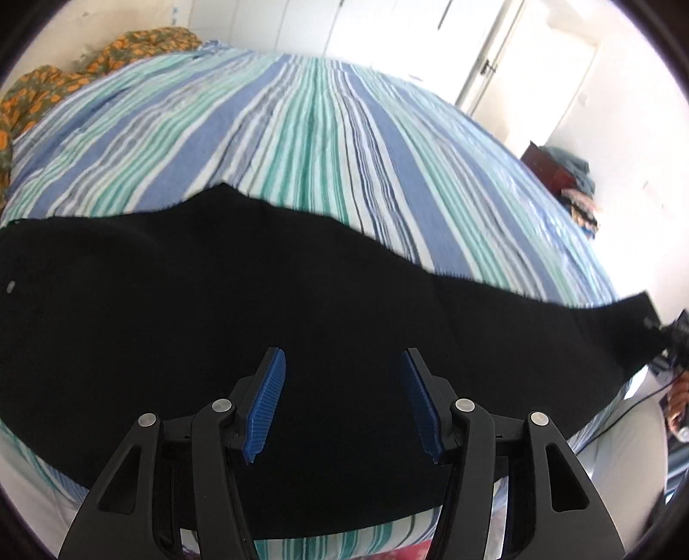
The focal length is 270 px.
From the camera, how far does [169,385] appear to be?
0.355 feet

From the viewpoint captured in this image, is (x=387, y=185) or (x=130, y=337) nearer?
(x=130, y=337)

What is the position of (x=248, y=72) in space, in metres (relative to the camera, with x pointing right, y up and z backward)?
(-0.298, 0.676, -0.602)

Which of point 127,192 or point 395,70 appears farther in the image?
point 395,70

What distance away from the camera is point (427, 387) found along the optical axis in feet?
0.28

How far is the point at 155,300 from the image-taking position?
0.13 meters

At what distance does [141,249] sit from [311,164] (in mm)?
252

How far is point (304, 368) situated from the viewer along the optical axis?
0.451 ft

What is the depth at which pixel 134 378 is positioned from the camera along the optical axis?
102mm

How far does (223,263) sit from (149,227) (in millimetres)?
81

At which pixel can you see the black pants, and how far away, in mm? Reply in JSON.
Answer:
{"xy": [259, 310], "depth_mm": 149}

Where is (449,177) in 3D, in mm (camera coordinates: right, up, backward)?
(193, 192, -422)

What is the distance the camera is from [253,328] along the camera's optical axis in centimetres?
14.2

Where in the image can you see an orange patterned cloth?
[63,77]

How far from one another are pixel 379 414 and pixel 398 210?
0.824ft

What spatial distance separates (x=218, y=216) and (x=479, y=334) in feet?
0.73

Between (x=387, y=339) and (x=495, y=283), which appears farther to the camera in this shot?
(x=495, y=283)

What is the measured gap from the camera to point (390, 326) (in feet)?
0.55

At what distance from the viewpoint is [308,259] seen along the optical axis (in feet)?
0.60

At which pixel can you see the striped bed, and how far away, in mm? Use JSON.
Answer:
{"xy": [301, 129], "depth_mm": 388}
